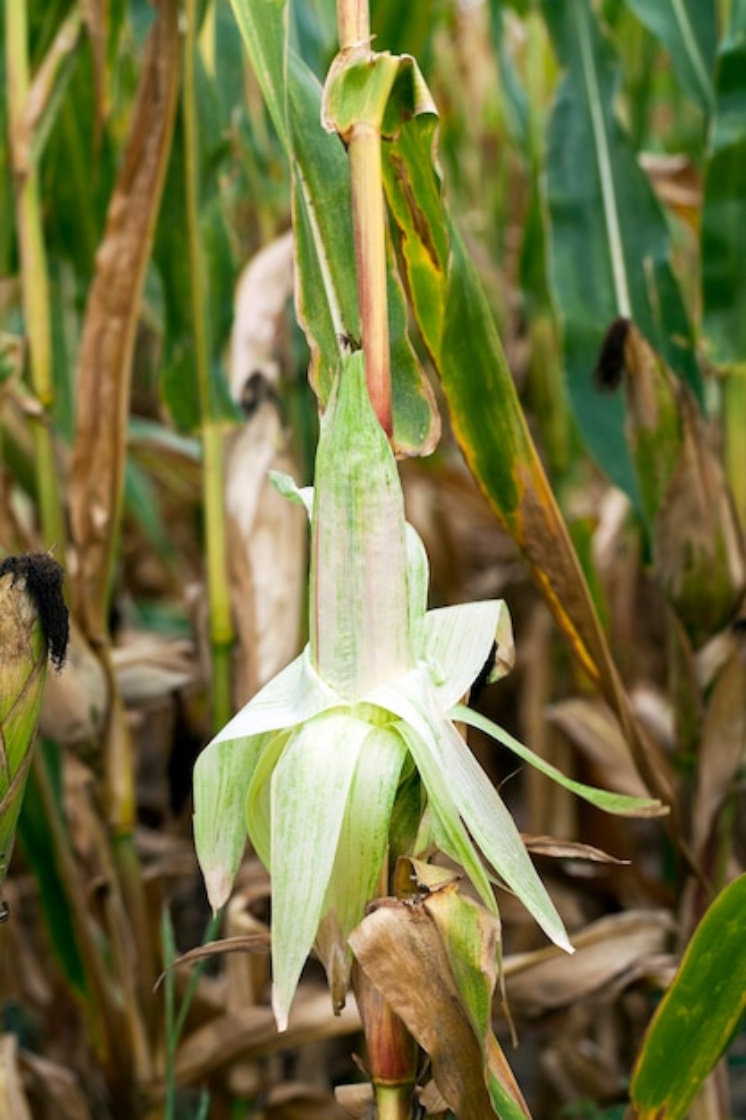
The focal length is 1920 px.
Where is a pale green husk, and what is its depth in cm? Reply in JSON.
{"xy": [356, 720], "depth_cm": 92.9}
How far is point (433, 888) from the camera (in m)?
0.931
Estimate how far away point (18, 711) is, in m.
0.957
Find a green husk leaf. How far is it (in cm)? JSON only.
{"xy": [358, 546], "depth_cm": 92.7}
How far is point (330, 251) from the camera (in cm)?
104.5
